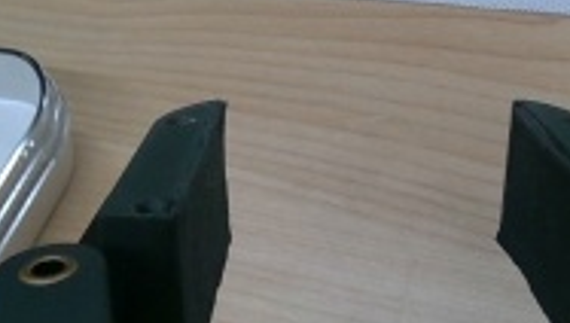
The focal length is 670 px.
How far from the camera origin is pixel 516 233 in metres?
0.096

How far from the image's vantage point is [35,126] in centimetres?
19.0

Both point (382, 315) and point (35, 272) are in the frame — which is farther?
point (382, 315)

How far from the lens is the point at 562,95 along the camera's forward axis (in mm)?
187

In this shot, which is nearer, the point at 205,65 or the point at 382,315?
the point at 382,315

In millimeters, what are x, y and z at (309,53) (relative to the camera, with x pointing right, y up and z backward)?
(8, 37, -222)

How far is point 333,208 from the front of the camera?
0.186 meters

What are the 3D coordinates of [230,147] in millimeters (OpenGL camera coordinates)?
(-17, 5, -208)

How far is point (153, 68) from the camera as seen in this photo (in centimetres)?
23.8

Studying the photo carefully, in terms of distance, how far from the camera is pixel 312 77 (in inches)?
8.48

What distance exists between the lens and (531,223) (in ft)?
0.298

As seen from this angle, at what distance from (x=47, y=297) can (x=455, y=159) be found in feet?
0.459

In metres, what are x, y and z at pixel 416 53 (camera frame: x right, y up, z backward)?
(0.042, 0.035, -0.210)

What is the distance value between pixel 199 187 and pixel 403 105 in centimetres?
12.7

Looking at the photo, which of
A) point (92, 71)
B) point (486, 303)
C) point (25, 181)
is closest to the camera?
point (486, 303)

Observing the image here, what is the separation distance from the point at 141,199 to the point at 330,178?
0.397ft

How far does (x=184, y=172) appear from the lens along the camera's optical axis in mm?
80

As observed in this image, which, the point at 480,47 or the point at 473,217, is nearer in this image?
the point at 473,217

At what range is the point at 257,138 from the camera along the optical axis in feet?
0.681

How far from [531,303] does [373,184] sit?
52mm

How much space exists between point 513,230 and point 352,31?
0.137 metres

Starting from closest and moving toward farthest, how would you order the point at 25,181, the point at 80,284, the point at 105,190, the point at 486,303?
1. the point at 80,284
2. the point at 486,303
3. the point at 25,181
4. the point at 105,190

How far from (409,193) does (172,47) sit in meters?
0.108
